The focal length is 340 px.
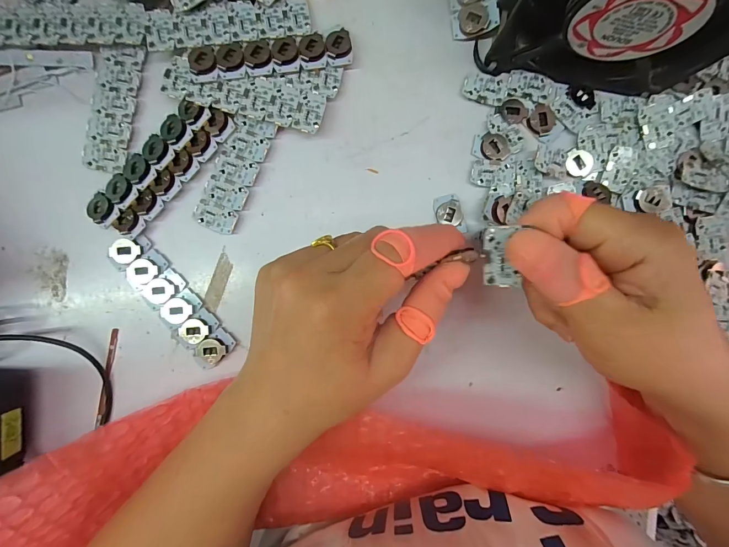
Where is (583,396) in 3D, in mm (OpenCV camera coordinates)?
(152, 85, 236)

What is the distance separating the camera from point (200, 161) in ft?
0.76

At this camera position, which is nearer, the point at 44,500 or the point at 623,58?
the point at 44,500

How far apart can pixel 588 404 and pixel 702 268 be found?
0.12 meters

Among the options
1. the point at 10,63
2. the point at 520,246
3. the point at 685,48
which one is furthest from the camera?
the point at 10,63

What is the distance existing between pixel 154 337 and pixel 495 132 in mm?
277

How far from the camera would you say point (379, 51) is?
0.779ft

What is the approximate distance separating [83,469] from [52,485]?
0.01 m

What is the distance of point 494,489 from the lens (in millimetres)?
203

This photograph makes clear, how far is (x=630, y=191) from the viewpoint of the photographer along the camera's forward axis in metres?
0.23

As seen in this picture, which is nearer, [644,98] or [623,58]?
[623,58]

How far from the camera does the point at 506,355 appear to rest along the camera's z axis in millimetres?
242

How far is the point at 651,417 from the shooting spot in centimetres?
19.1

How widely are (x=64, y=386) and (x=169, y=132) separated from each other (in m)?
0.19

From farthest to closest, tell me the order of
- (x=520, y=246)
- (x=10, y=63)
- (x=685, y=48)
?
(x=10, y=63), (x=685, y=48), (x=520, y=246)

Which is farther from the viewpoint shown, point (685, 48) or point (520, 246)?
point (685, 48)

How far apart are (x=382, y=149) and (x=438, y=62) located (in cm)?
7.1

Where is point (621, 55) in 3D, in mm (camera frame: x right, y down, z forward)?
(150, -127, 199)

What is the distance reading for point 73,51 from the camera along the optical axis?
23.1cm

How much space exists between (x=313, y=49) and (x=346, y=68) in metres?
0.03

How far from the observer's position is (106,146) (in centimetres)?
23.2

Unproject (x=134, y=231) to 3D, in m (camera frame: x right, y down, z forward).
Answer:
(-0.157, -0.029, 0.231)

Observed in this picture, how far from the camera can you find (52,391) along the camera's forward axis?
238mm
